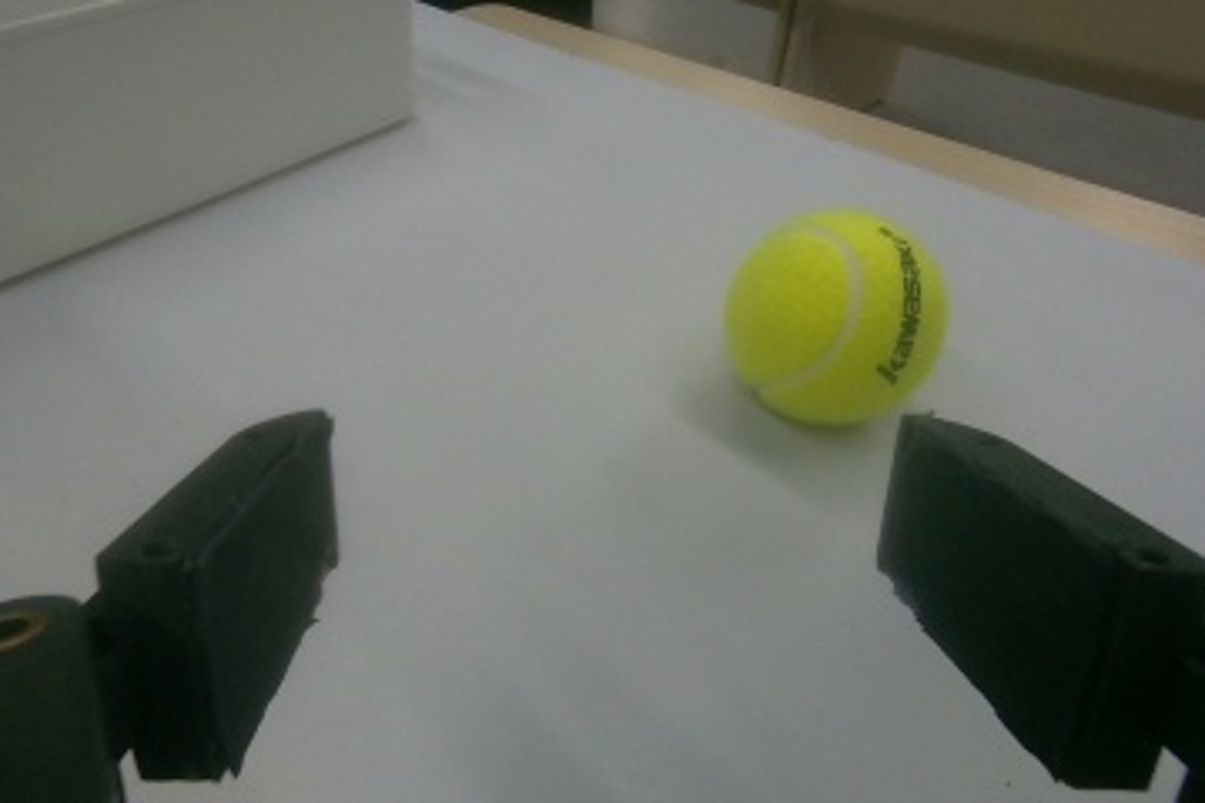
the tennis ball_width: 62 mm
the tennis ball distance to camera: 208 mm
